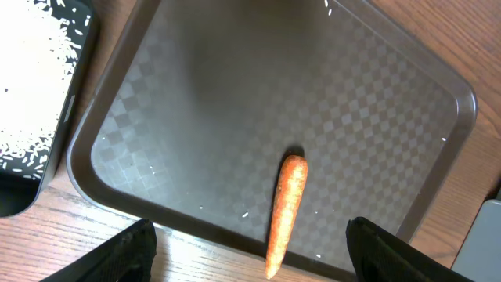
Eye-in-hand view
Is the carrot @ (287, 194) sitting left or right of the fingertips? Right
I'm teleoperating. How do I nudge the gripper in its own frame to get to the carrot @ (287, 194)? Right by 1.5 inches; down by 3.8 inches; forward by 5.7 inches
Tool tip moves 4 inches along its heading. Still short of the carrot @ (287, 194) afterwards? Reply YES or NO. YES
